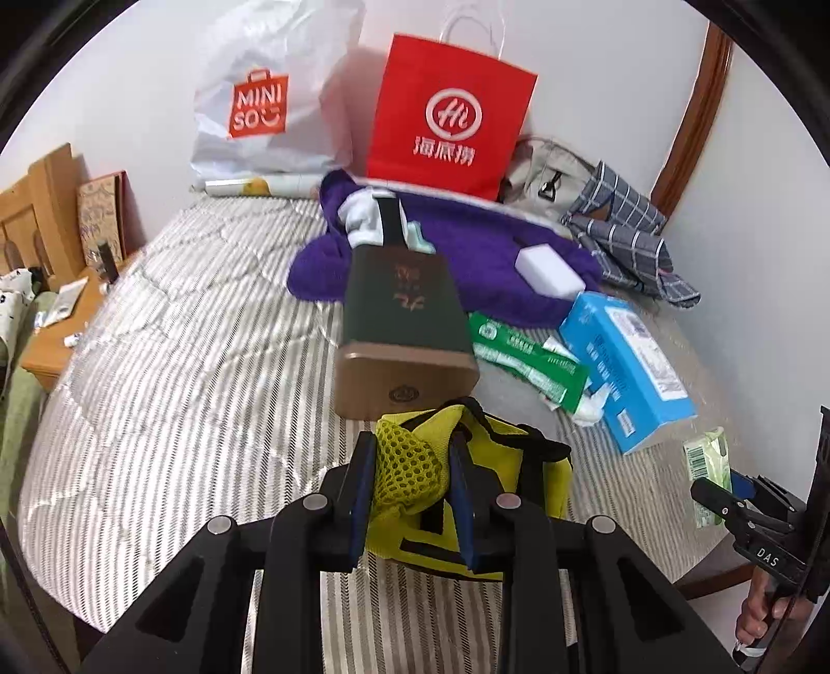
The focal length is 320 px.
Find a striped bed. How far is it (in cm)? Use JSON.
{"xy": [182, 363], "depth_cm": 19.9}
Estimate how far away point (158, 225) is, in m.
0.514
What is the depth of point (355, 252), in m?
0.228
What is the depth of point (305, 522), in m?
0.066
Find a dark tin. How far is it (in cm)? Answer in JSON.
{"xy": [405, 332], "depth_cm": 17.8}
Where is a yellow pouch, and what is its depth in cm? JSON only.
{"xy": [415, 467], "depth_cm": 10.2}
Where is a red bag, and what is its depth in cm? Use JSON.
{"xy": [446, 114], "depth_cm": 37.2}
